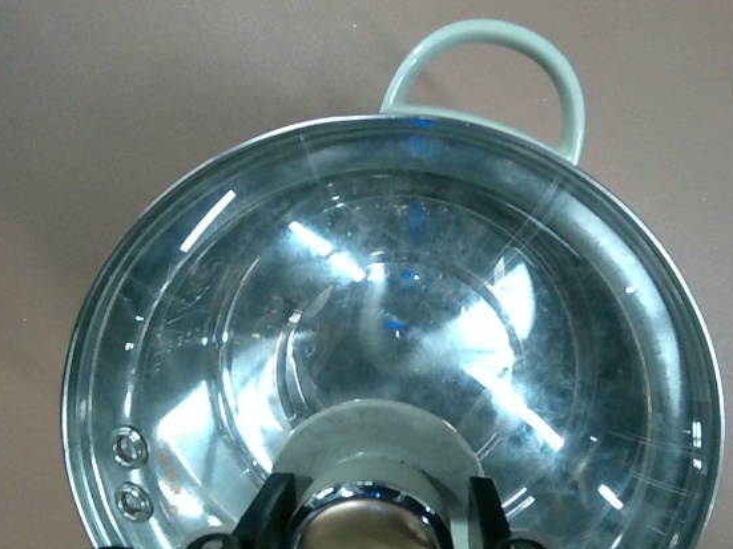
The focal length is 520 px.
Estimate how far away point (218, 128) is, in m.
0.29
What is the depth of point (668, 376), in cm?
18.3
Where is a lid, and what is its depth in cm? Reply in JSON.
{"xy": [429, 265], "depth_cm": 22.5}
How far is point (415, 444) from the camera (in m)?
0.16
